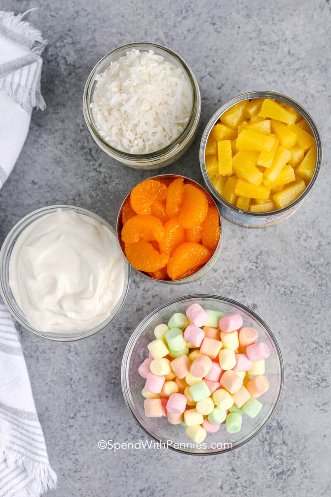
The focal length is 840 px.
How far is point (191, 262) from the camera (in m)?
0.60
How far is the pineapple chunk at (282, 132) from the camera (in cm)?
59.7
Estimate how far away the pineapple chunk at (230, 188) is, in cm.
60.9
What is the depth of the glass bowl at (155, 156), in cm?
61.8
